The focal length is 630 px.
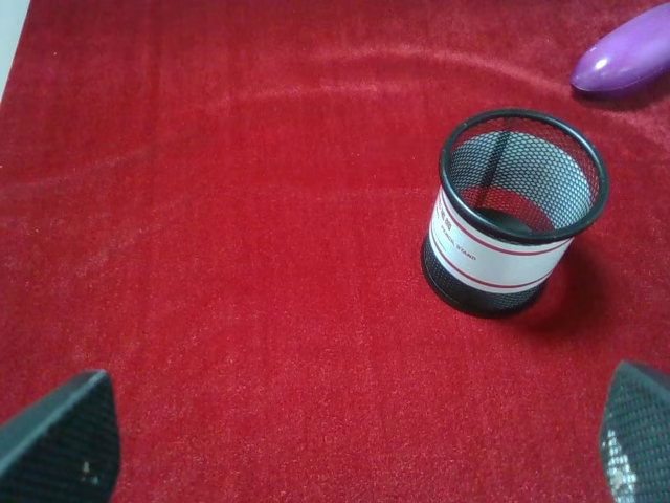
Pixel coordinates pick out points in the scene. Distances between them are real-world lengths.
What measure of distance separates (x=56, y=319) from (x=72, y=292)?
0.066ft

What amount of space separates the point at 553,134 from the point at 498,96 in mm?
160

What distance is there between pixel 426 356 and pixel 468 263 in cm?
6.9

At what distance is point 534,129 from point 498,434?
0.589 ft

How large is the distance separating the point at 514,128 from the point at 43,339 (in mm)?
317

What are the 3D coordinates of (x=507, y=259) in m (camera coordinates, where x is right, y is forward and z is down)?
(0.093, 0.356, 0.002)

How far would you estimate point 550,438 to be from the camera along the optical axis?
0.374m

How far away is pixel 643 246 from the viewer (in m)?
0.454

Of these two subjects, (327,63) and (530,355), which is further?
(327,63)

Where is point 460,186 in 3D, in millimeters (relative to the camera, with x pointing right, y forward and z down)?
(77, 409, -45)

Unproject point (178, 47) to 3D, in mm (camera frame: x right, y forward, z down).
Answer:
(-138, 544, -176)

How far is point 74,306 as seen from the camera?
0.414 m

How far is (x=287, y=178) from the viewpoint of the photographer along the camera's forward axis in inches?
18.59

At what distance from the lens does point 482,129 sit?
377 millimetres

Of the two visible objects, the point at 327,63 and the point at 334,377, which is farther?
the point at 327,63

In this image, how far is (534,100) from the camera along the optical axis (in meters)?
0.516

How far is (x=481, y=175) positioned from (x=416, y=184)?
2.73 inches

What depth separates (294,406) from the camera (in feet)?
1.251

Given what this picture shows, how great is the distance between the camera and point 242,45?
21.50 inches

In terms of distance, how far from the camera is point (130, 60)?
0.535 m
